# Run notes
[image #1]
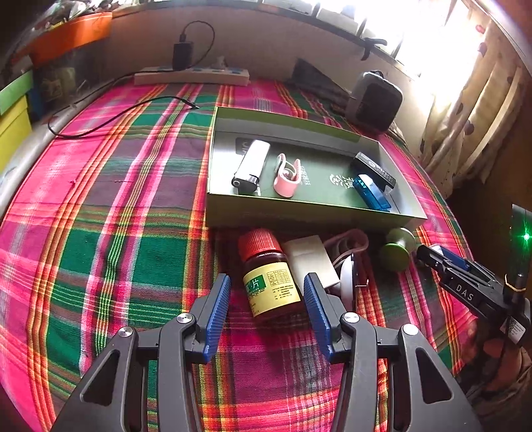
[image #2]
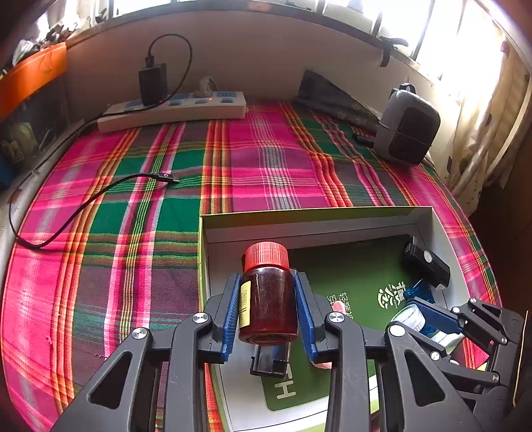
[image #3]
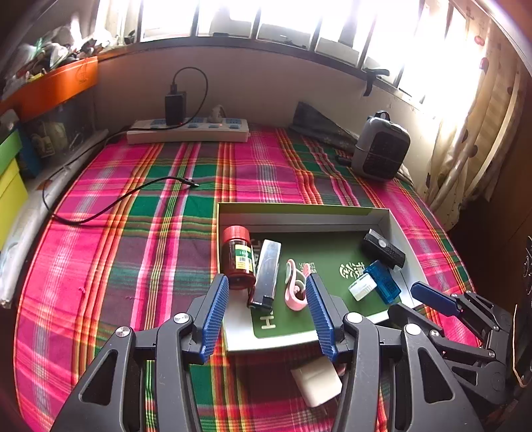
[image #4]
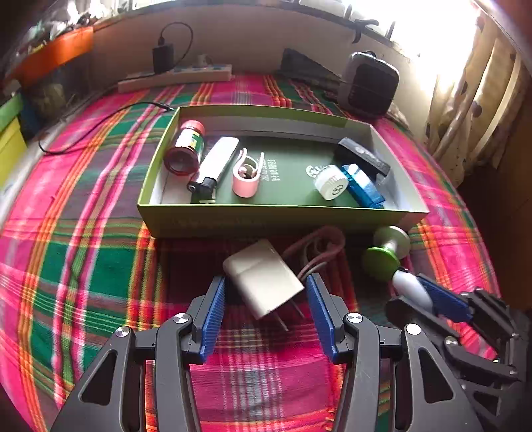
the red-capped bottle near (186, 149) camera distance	149 mm.
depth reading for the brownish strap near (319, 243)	137 mm.
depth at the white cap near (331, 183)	159 mm.
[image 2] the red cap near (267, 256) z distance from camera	114 mm.
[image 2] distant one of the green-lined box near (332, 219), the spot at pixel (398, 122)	The spot at pixel (398, 122).
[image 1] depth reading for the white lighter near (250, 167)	185 mm.
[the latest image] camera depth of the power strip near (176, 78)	310 mm.
